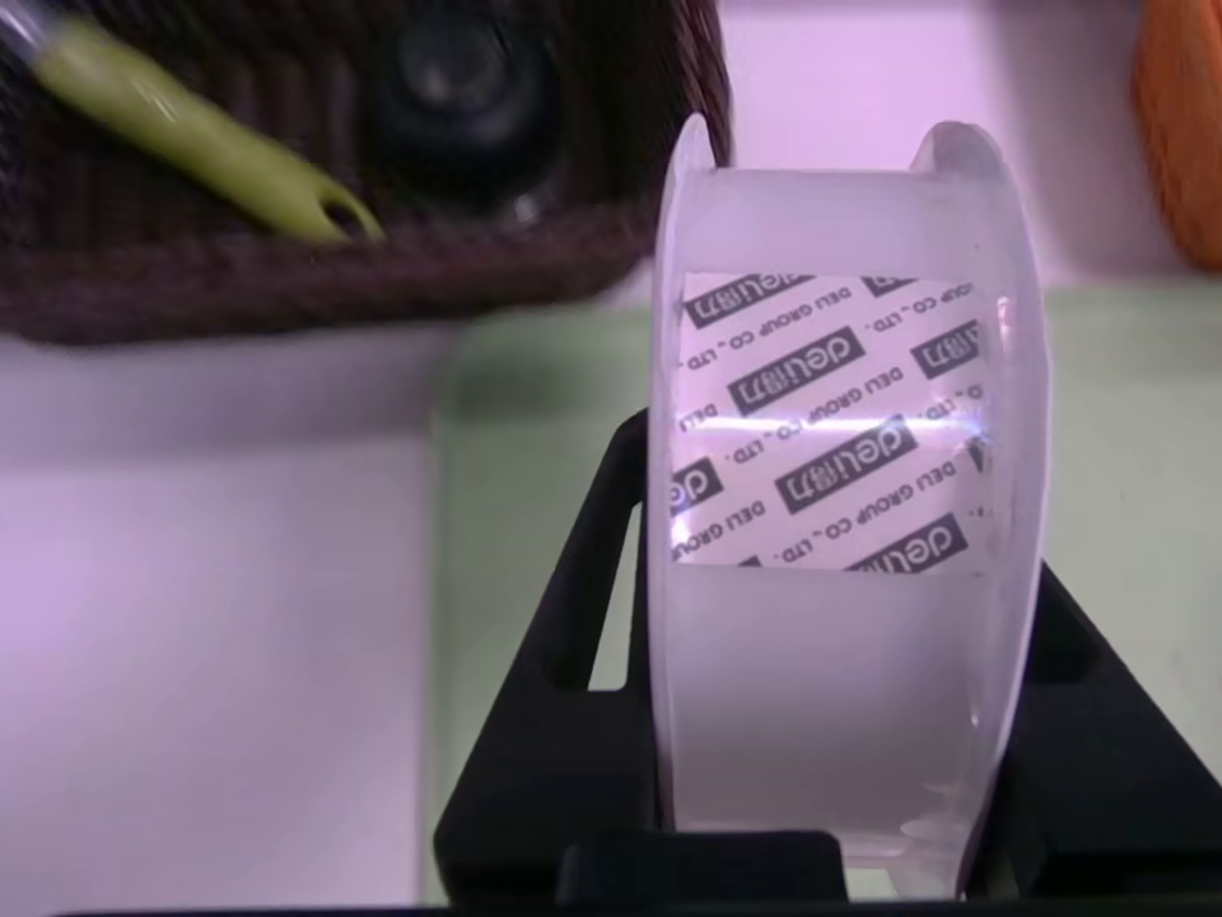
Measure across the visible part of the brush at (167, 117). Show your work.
Real span ≈ 2.8 cm
Endpoints: (146, 152), (186, 87)
Span in the image = √((186 - 146)² + (152 - 87)²) = 76 px
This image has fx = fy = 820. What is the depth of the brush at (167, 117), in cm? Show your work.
Distance = focal length · real span / span in the image = 820 · 2.8 / 76 = 30.2 cm
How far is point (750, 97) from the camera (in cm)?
38.5
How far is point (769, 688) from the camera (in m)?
0.08
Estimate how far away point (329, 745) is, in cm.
27.8
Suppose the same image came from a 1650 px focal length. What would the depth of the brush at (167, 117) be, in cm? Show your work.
Distance = focal length · real span / span in the image = 1650 · 2.8 / 76 = 60.8 cm
